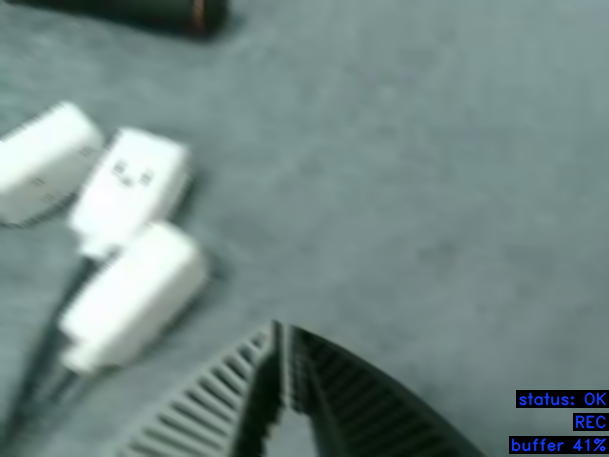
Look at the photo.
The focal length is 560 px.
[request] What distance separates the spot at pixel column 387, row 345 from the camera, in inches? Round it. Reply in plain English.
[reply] Estimated at 8 inches.
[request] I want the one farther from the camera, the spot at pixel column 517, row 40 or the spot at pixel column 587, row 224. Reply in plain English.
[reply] The spot at pixel column 517, row 40 is farther.
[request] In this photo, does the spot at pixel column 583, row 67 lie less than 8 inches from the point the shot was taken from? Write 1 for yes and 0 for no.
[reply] 0
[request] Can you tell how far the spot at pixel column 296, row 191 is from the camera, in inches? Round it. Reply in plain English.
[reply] Looks like 10 inches.
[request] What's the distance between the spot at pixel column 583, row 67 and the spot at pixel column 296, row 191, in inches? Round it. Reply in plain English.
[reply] It comes to 7 inches.
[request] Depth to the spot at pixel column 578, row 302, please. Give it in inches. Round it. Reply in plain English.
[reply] It's about 9 inches away.
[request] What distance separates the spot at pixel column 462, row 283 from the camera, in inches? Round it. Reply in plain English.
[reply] I'd estimate 9 inches.
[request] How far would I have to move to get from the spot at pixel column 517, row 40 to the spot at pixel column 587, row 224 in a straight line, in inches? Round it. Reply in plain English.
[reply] My estimate is 5 inches.
